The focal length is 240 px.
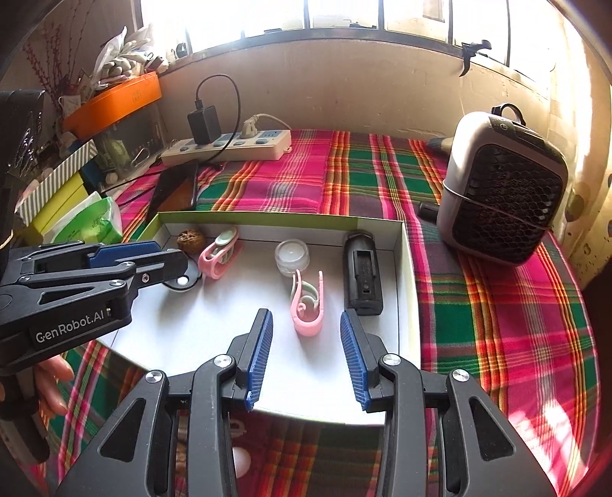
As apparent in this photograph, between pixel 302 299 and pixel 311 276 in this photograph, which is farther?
pixel 311 276

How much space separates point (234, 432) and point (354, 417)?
0.07 metres

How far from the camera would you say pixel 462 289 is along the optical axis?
16.9cm

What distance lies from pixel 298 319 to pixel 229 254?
0.09m

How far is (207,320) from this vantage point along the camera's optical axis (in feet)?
0.55

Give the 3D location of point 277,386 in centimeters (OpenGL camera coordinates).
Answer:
(-1.7, -8.4, -13.5)

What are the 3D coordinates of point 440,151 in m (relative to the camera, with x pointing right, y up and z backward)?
(0.233, 0.179, -0.324)

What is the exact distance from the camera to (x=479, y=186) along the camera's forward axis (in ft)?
0.46

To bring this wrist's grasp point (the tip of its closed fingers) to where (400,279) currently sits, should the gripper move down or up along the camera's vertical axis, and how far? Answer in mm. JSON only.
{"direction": "up", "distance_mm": 19}

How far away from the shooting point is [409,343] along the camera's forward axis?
0.12m

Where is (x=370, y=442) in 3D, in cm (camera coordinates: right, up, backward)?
(4.0, -11.3, -10.5)

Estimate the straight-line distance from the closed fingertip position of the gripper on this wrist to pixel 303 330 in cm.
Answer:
2.4

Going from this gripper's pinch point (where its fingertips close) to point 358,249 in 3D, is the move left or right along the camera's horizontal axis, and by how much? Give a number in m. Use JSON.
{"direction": "right", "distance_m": 0.040}

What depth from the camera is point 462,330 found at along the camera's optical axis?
146mm

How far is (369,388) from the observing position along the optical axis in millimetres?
68

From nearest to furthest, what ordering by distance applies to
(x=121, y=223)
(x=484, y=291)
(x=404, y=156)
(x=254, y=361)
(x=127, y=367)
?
(x=254, y=361)
(x=127, y=367)
(x=484, y=291)
(x=121, y=223)
(x=404, y=156)

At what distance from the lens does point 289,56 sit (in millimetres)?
336

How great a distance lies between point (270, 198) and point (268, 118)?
9.39 inches

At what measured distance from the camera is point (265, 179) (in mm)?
297

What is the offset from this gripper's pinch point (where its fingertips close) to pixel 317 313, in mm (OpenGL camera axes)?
(7, -2, -26)

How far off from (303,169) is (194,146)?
0.23 m

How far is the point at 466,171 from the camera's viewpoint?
0.14 m

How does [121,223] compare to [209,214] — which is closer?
[209,214]

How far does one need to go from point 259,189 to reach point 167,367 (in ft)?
0.72

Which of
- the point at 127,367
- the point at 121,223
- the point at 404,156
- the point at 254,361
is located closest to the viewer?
the point at 254,361

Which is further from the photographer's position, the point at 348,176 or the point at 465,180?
the point at 348,176

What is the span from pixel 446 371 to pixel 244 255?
0.626ft
